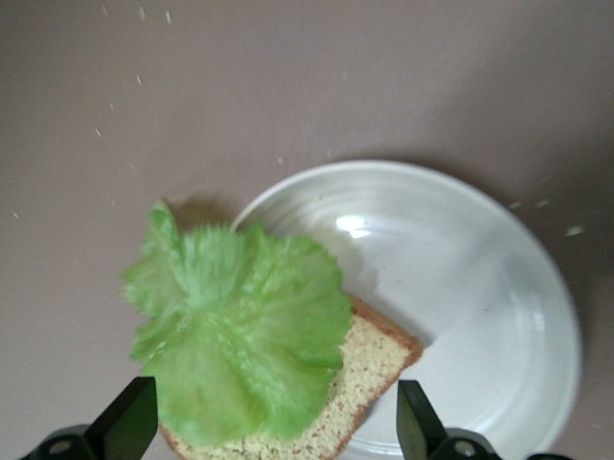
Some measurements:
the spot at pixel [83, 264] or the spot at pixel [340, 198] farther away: spot at pixel [83, 264]
